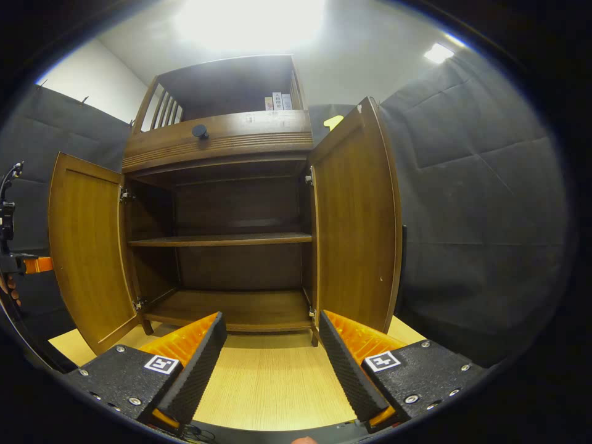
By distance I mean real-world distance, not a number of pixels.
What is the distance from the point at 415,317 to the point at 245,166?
0.994 m

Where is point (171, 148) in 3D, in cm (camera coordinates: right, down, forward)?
(-30.7, -21.7, 39.9)

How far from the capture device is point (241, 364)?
37.4cm

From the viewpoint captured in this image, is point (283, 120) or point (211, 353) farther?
point (283, 120)

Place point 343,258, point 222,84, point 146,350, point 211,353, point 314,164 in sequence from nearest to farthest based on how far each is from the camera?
point 146,350 → point 211,353 → point 343,258 → point 314,164 → point 222,84

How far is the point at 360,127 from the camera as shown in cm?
22.5

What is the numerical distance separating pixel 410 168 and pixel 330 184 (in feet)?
2.598

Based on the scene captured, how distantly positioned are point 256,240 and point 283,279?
0.370 metres

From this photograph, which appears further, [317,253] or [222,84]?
[222,84]

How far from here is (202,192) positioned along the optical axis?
68.4cm

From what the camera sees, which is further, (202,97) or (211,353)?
(202,97)

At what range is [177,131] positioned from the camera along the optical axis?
0.403 metres

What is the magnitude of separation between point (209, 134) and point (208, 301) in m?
0.597

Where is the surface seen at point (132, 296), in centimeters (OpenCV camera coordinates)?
(-45.5, 24.0, 38.0)

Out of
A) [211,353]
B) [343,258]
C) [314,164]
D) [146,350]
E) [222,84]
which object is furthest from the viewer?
[222,84]

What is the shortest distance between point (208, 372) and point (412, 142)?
1171 mm

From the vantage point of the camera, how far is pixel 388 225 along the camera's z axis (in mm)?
199

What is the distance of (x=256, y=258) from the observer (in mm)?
732

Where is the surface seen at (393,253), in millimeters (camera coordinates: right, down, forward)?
(103, 36, 190)

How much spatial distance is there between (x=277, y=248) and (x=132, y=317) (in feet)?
1.914

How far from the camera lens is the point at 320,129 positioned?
1344 millimetres

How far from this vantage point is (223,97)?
2.512 feet

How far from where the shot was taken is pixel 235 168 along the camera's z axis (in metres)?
0.490
